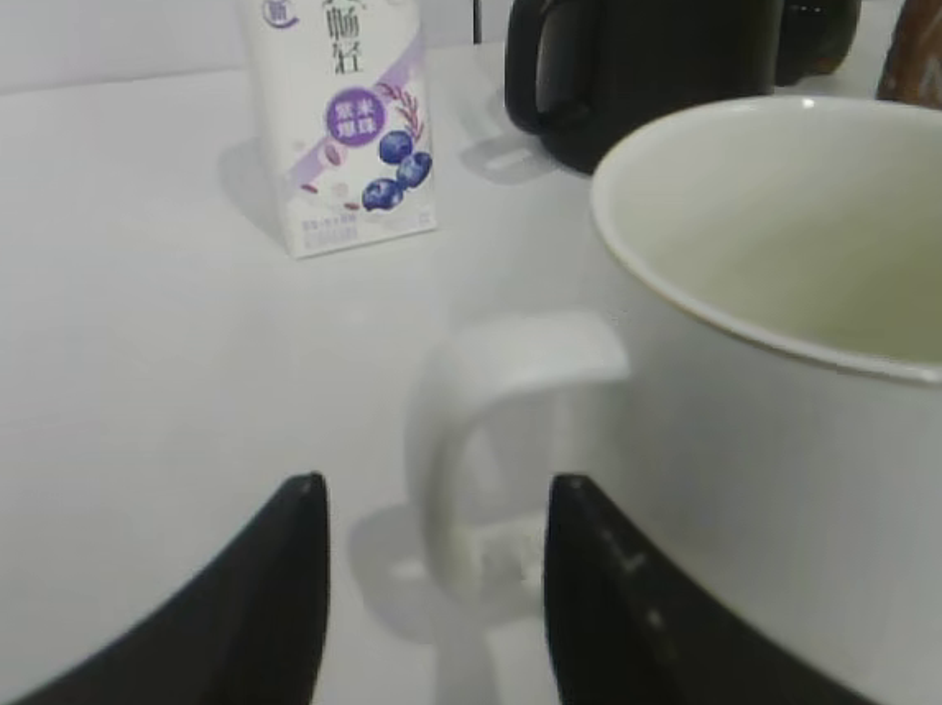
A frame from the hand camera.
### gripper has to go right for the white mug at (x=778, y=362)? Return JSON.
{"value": true}

